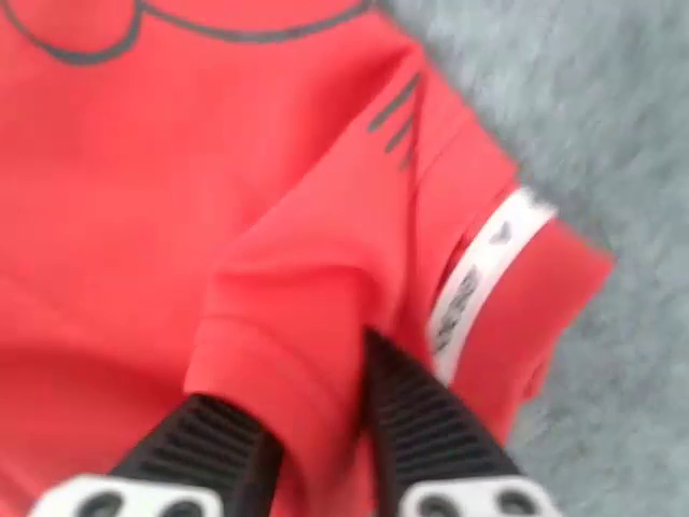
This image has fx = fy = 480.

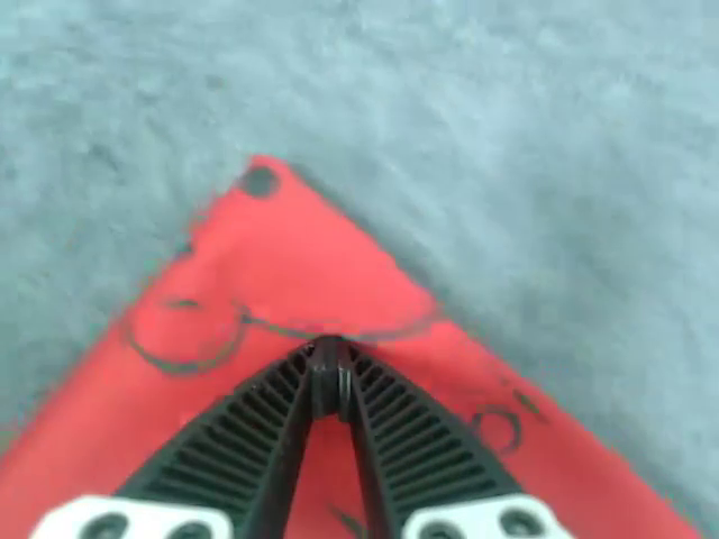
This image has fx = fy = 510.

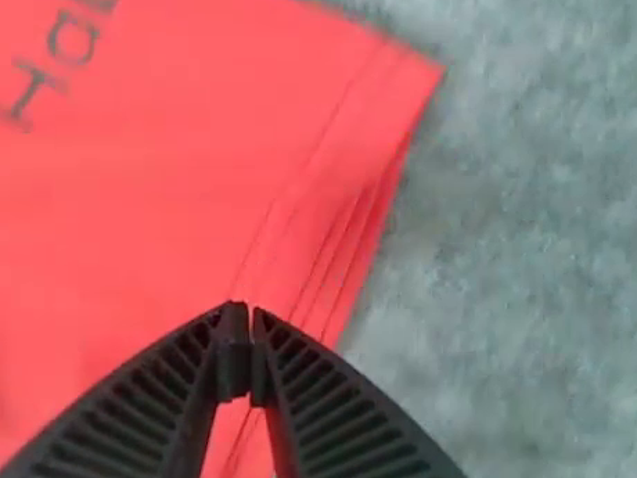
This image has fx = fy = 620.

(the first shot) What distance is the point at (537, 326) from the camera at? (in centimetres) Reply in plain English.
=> I'd estimate 13.1 cm.
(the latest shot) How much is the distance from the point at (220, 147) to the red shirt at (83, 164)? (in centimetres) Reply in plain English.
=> My estimate is 3.9 cm.
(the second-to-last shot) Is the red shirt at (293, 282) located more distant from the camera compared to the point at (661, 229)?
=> No.
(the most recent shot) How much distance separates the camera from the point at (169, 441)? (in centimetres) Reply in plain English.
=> The point at (169, 441) sits about 9.3 cm away.
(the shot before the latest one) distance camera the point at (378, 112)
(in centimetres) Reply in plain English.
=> 14.7 cm, roughly.
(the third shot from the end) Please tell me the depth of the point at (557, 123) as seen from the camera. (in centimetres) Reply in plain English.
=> Roughly 13.3 cm.
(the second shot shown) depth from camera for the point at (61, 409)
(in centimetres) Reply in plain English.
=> Its depth is about 12.5 cm.
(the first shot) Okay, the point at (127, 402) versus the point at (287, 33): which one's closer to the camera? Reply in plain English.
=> The point at (287, 33) is nearer the lens.
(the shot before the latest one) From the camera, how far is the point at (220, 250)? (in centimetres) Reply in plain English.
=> It's 13.2 cm away.
